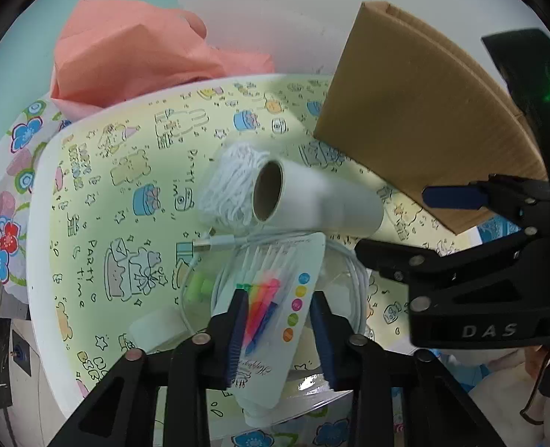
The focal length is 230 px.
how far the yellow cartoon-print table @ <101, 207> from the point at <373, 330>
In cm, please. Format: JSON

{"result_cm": 28.5}

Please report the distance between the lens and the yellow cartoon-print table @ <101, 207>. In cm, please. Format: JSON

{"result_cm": 17.0}

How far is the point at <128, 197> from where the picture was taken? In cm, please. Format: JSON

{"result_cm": 18.0}

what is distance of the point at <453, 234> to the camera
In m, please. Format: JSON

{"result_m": 0.230}

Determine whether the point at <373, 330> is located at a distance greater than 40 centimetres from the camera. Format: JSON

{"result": false}

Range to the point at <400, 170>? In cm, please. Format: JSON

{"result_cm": 20.9}

